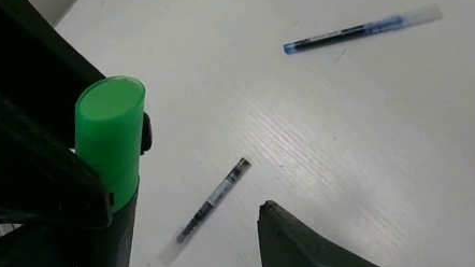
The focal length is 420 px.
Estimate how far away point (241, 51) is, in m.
0.468
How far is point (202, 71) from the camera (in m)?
0.486
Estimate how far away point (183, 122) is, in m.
0.481
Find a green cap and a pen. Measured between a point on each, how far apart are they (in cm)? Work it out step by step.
Green cap: pixel (110, 104), depth ≈ 10.5 cm
Pen: pixel (428, 13), depth ≈ 38.2 cm
Gap in the image plane ≈ 26.8 cm
Depth gap = 38.2 - 10.5 = 27.7 cm
Total distance = √(gap in the image plane² + depth gap²) = √(26.8² + 27.7²) = 38.5 cm
